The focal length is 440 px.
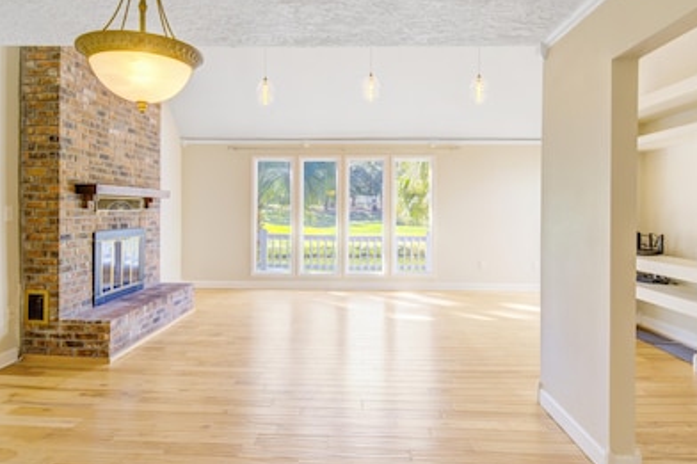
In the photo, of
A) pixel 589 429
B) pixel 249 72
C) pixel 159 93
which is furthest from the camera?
pixel 249 72

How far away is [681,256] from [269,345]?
4.08 meters

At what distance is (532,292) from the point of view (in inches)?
269

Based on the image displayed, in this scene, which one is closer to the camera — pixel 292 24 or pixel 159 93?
pixel 159 93

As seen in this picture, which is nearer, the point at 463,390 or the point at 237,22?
the point at 237,22

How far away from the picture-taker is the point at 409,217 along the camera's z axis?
704cm

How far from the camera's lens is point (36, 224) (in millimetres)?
3538

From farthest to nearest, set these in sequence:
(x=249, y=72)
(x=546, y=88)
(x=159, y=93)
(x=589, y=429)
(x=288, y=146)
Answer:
(x=288, y=146) > (x=249, y=72) > (x=546, y=88) > (x=589, y=429) > (x=159, y=93)

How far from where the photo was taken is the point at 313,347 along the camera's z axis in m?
4.05

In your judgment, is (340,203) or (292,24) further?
(340,203)

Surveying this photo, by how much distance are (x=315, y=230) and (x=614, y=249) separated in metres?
5.30

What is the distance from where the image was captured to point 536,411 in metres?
2.82

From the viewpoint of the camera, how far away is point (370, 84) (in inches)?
171

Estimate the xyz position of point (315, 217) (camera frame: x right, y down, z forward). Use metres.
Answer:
(-0.54, -0.25, 7.07)

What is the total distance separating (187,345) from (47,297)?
1.21 metres

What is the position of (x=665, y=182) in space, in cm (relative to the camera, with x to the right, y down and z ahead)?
(320, -52, 445)

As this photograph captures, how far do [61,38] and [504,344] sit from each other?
4312 mm

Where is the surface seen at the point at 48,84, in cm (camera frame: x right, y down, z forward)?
(-245, -121, 347)

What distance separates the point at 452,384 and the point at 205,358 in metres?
2.03

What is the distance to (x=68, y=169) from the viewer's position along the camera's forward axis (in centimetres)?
365

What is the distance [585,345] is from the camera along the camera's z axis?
234cm

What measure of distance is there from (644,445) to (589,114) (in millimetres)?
1822

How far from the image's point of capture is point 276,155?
6.95 meters
